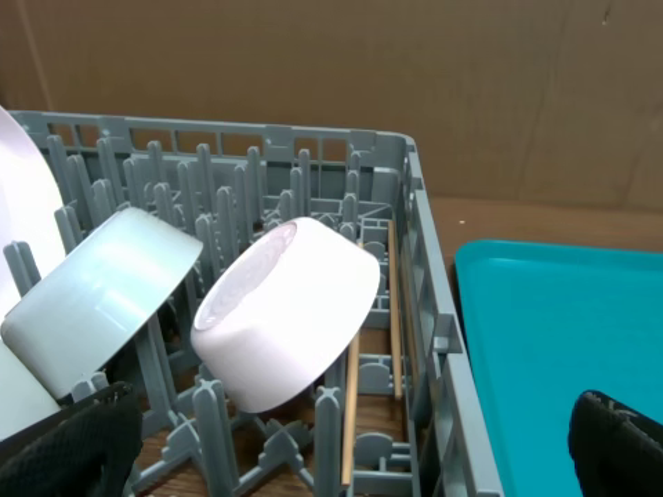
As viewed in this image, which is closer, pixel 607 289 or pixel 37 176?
pixel 37 176

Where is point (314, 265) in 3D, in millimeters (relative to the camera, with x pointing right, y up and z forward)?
(-8, -9, 229)

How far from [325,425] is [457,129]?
0.47 metres

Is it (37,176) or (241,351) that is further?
(37,176)

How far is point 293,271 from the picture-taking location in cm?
22.3

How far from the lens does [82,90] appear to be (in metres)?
0.62

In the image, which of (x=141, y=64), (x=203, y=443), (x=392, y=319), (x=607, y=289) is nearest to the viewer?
(x=203, y=443)

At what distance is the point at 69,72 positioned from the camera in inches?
24.08

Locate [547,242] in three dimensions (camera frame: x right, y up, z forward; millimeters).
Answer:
(248, 7, 500)

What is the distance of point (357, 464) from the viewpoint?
9.80 inches

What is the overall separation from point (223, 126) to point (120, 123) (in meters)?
0.12

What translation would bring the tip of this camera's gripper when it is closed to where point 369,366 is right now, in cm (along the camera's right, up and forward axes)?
(2.0, -4.1, 18.8)

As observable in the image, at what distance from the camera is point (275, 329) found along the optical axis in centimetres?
21.6

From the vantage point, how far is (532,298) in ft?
1.32

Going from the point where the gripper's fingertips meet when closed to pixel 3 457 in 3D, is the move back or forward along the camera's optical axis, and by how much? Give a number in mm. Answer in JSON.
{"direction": "back", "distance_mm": 30}

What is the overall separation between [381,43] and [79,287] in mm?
438

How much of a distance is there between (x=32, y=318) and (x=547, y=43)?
55.0 centimetres

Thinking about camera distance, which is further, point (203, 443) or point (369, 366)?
point (369, 366)

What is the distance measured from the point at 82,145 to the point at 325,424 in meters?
0.49

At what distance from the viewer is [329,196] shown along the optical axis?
540mm

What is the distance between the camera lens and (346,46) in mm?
533

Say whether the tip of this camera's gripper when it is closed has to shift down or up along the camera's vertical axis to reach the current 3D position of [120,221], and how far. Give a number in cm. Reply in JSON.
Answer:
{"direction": "up", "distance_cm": 4.9}

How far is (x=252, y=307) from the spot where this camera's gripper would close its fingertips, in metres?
0.13

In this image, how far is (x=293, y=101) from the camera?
578mm

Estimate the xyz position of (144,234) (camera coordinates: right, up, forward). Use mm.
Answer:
(-102, 8, 252)

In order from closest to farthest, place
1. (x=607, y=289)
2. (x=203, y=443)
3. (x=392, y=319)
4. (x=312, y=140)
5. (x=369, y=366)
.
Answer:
(x=203, y=443) → (x=369, y=366) → (x=392, y=319) → (x=607, y=289) → (x=312, y=140)

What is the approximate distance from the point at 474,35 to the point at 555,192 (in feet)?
0.77
